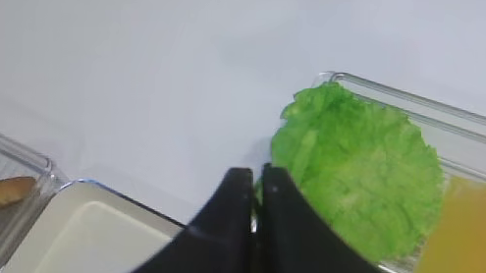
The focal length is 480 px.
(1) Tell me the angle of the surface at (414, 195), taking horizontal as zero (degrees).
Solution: 13
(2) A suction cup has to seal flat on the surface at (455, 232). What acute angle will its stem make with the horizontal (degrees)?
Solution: 73
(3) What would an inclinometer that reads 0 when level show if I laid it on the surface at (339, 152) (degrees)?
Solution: 57
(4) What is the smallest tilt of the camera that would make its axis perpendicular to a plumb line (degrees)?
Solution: 61
